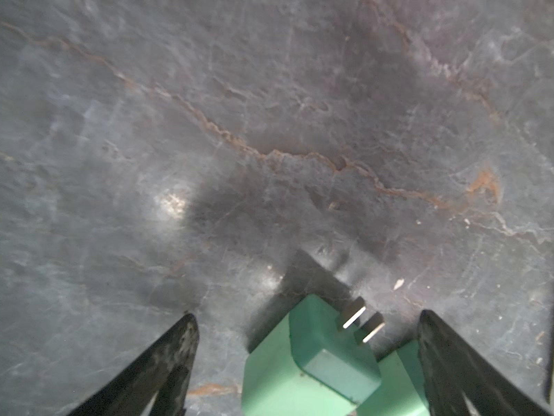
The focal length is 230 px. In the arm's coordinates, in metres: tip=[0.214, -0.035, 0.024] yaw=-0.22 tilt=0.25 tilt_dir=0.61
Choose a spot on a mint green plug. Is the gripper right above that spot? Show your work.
Mint green plug: pixel (303, 360)
Spot straight below the gripper: (303, 335)
Error right in the image ≈ -0.002 m
Error up in the image ≈ -0.002 m
Image right, in the arm's axes = (cos(yaw), sin(yaw)) = (cos(-0.22), sin(-0.22)) = (0.976, -0.218)
Image up, in the arm's axes = (-sin(yaw), cos(yaw)) = (0.218, 0.976)
Move = error right * image right + error up * image up = -0.002 * (0.976, -0.218) + (-0.002) * (0.218, 0.976) = (-0.002, -0.002) m
New position = tip + move = (0.214, -0.035) + (-0.002, -0.002) = (0.212, -0.037) m
Distance to move = sqrt((-0.002)^2 + (-0.002)^2) = 0.003 m
Lined up (within 0.02 m)? 0.003 < 0.02, so yes
